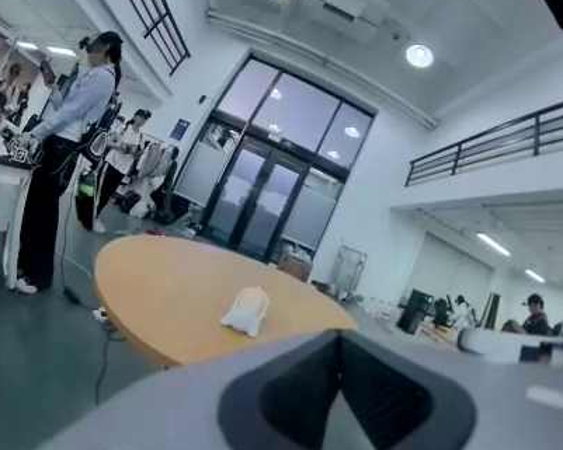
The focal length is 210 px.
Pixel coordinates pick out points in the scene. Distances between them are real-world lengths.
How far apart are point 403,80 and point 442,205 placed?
2.792 m

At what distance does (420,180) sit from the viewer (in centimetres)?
331.4

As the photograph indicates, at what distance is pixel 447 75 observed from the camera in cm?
269.4

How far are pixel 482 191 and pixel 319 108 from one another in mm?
3388

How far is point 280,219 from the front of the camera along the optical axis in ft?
13.282

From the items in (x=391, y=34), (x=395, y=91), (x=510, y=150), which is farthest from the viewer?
(x=395, y=91)

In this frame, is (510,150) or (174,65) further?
(174,65)

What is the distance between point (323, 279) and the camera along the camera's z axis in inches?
148.61

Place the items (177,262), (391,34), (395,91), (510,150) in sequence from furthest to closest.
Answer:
(395,91)
(391,34)
(510,150)
(177,262)

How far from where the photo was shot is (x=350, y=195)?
12.443 ft

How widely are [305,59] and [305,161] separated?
2.140 meters

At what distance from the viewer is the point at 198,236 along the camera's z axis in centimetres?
387.4

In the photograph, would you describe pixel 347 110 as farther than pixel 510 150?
Yes

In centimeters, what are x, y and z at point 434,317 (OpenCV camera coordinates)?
(336.1, 215.0, 372.2)

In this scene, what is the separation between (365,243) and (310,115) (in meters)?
2.803

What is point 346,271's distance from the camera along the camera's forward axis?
3634mm

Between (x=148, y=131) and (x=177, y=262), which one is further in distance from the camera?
(x=148, y=131)

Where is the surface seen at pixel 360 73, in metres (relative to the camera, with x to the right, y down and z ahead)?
(1.377, -2.955, 3.358)

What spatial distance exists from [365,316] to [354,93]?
4298mm

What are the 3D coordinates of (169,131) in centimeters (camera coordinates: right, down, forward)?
(-209.4, -168.2, 361.7)

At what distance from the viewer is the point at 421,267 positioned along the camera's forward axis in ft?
12.737

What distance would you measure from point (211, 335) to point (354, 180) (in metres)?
3.835

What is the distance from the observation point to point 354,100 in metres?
3.849
